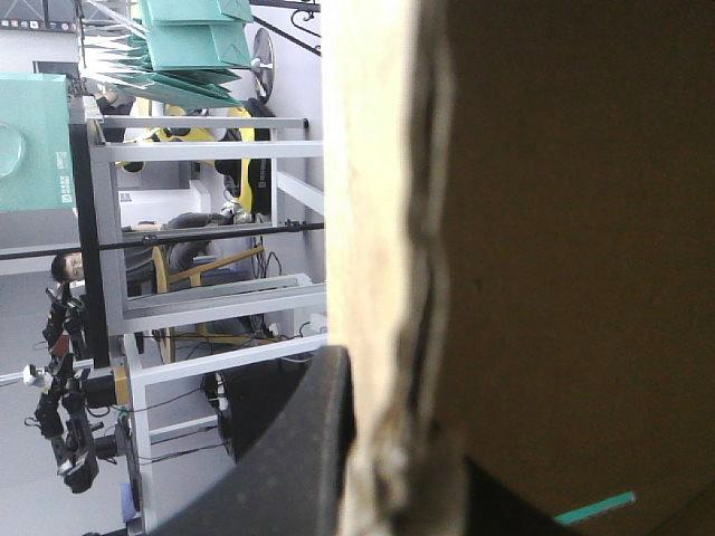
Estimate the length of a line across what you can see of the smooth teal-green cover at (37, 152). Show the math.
Actual size: about 45.1 cm
Opposite edges: (37, 74), (37, 209)
Size in the image = 209 - 74 = 135 px
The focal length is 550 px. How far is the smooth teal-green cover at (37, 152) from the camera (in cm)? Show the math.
Depth = focal length * actual size / size in the image = 550 * 45.1 / 135 = 183.7 cm
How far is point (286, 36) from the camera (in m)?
2.443
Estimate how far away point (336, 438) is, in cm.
8.2
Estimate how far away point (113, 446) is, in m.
2.203
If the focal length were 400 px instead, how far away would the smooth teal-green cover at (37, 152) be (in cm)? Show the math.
Depth = focal length * actual size / size in the image = 400 * 45.1 / 135 = 133.6 cm
